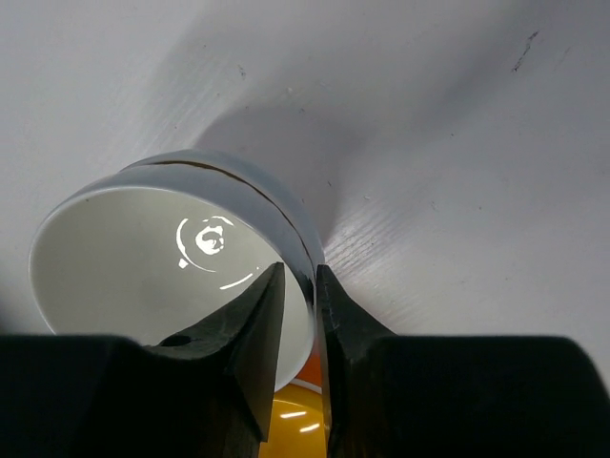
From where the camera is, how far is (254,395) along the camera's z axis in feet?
0.255

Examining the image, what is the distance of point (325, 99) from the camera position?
19.4 cm

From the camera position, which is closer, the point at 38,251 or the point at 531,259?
the point at 38,251

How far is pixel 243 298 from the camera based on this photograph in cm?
10.5

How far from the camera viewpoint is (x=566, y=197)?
19.3 centimetres

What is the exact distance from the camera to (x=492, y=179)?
19.6 cm

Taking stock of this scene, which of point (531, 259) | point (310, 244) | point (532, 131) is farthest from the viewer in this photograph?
point (531, 259)

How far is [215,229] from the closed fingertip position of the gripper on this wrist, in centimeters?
6.9

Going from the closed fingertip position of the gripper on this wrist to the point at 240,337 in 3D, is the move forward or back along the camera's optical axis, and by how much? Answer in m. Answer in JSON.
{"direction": "back", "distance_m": 0.071}

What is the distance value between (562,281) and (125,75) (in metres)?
0.273

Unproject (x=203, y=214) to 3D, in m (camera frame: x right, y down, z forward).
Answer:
(-0.056, -0.007, 0.193)

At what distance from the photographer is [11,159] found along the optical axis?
241 millimetres

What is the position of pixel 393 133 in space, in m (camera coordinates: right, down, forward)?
(0.042, -0.049, 0.195)

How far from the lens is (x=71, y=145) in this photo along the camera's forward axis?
0.230 metres

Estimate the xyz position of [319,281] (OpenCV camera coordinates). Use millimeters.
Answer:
(2, 18, 123)

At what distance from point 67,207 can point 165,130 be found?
98 millimetres

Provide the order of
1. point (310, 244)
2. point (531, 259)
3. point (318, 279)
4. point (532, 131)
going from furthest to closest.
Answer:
point (531, 259) > point (532, 131) > point (310, 244) > point (318, 279)

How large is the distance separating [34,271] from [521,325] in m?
0.254

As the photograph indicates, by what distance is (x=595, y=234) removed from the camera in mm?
198

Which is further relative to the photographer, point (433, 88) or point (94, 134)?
point (94, 134)

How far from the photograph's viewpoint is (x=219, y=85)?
0.658 ft

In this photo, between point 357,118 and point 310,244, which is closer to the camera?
point 310,244

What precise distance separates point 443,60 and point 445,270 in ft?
0.376

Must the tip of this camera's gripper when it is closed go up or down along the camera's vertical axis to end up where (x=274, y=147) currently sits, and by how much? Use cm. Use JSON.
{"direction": "up", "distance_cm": 6.3}

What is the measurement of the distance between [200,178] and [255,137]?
0.287ft

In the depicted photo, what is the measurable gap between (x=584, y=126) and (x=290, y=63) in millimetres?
148

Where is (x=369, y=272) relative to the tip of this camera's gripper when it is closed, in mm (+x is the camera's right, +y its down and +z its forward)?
(40, 9, 81)
